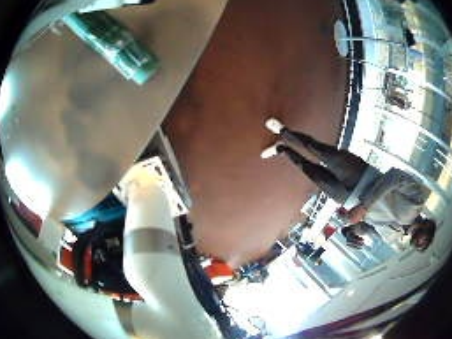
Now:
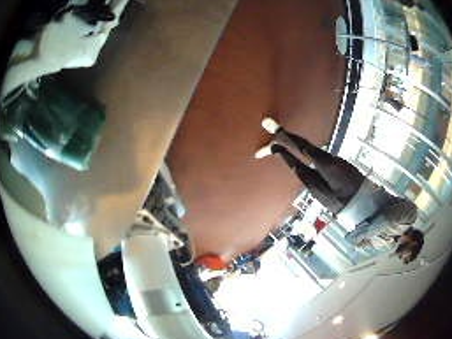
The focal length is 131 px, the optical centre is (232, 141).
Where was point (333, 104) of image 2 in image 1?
[337, 106]
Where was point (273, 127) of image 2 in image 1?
[277, 127]
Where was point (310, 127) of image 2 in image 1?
[315, 128]
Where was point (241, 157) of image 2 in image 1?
[247, 157]
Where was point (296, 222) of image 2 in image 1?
[305, 229]
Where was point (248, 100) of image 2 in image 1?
[252, 101]
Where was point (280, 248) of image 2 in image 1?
[288, 256]
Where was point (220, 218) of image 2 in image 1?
[227, 220]
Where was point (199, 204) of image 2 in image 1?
[206, 204]
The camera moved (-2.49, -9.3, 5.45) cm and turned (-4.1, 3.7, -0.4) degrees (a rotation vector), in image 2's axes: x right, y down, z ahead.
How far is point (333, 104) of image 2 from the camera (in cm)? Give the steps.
Same point in image 1: (337, 106)
Lens distortion: too large to triangulate
Depth ≈ 185.3 cm
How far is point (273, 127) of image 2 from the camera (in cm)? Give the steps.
Same point in image 1: (277, 127)
Lens distortion: small
With the camera's turn undone = (277, 127) rotated by (4.1, -3.7, 0.4) degrees = (268, 118)
Shift in y = 118 - 127 = -9 px, too small to triangulate
Depth ≈ 115.6 cm
